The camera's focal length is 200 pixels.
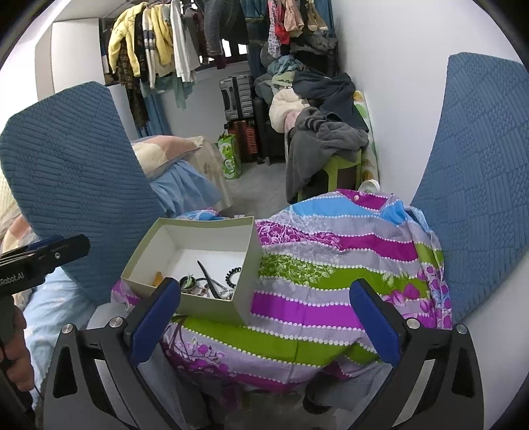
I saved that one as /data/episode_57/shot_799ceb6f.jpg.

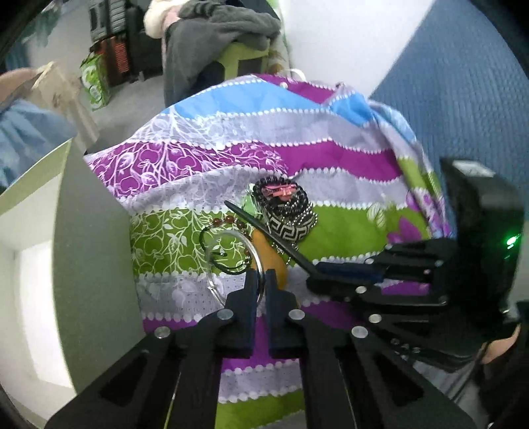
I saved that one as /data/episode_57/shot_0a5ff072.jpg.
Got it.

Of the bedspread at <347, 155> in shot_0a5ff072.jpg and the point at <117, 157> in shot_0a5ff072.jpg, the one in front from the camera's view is the point at <117, 157> in shot_0a5ff072.jpg.
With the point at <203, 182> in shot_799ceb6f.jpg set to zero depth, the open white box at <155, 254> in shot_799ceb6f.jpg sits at -356 millimeters.
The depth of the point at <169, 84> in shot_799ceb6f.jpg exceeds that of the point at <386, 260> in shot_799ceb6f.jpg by 1093 millimeters.
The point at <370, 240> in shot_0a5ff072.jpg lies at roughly 216 millimeters from the camera.
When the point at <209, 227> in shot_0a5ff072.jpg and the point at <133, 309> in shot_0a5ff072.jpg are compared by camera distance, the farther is the point at <209, 227> in shot_0a5ff072.jpg.
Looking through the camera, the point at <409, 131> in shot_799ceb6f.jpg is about 520 millimeters away.
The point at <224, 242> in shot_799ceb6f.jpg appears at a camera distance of 450 millimeters.
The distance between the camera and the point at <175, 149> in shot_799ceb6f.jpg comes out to 642 millimeters.
